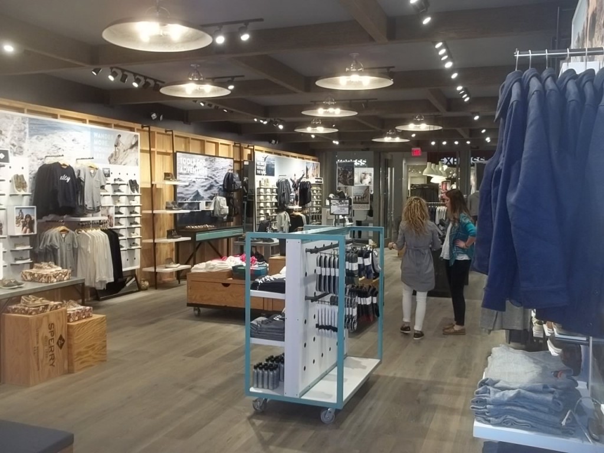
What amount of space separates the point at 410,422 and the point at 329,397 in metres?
0.60

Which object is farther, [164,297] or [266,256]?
[266,256]

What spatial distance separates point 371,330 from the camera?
21.7 ft

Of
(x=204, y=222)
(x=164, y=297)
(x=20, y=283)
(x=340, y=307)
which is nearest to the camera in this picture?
(x=340, y=307)

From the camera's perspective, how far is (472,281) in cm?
1050

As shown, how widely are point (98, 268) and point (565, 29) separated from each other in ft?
21.1

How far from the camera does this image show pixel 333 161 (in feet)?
60.1

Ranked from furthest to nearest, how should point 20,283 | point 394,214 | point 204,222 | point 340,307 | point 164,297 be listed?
point 394,214 > point 204,222 > point 164,297 > point 20,283 > point 340,307

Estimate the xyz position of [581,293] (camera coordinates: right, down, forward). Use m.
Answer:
(0.78, 0.19, 1.54)

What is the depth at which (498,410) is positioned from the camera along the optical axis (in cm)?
181

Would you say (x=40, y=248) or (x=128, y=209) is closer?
(x=40, y=248)

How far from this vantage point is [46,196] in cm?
731

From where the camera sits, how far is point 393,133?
40.3 feet

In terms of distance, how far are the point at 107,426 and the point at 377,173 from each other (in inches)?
565

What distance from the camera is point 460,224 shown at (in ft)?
20.1

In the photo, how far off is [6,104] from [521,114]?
23.1 feet

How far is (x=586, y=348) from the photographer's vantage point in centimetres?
216

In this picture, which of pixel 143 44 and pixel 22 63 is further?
pixel 22 63

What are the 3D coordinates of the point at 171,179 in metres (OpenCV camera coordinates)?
(-2.34, -0.84, 9.97)

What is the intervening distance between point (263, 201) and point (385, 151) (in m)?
5.87

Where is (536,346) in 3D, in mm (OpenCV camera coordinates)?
(2030, 1039, 4824)

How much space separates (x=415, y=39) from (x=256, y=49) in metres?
1.62

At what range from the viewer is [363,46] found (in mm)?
5633
